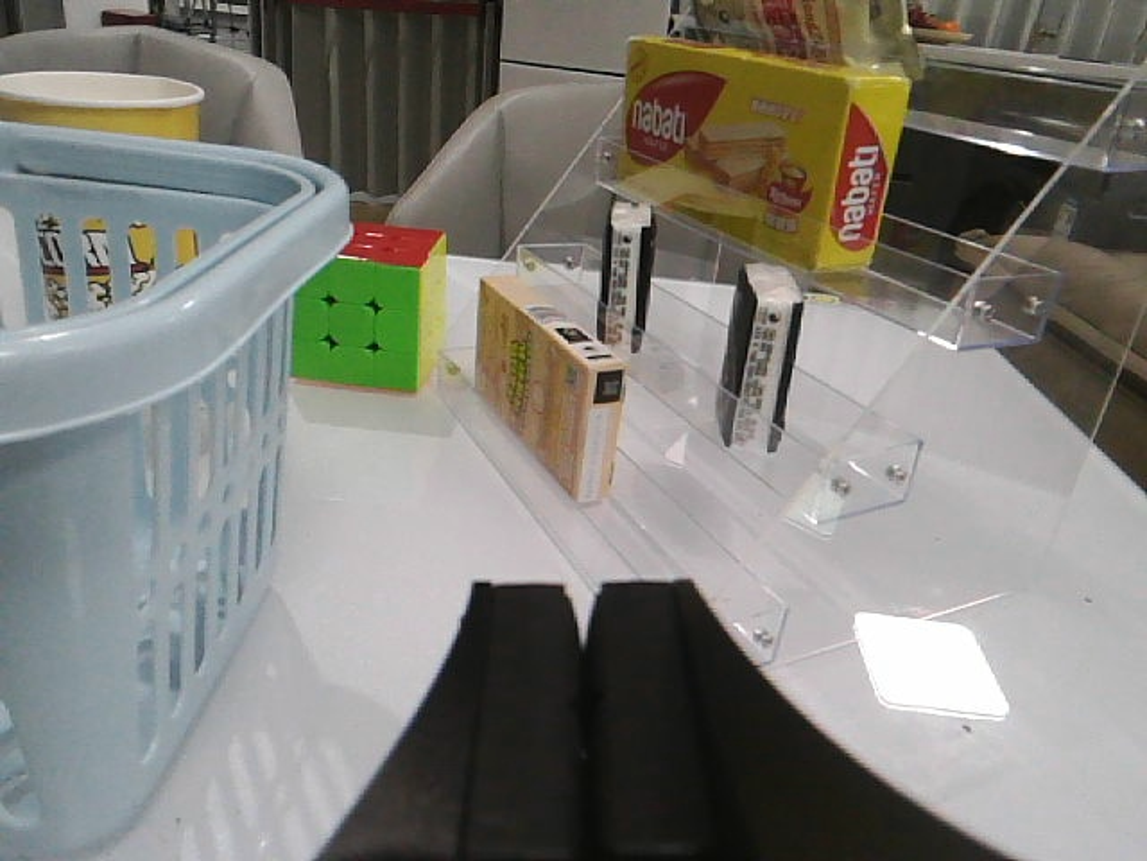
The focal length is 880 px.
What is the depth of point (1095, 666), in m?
0.412
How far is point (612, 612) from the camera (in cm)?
10.5
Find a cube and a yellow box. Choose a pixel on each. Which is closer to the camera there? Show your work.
Cube: at (368, 305), depth ≈ 57.2 cm
Yellow box: at (767, 147), depth ≈ 44.4 cm
Compare the depths: 44.4 < 57.2
Answer: yellow box
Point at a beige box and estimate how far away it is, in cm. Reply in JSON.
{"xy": [552, 382], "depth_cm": 49.0}
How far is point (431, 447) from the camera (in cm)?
53.6
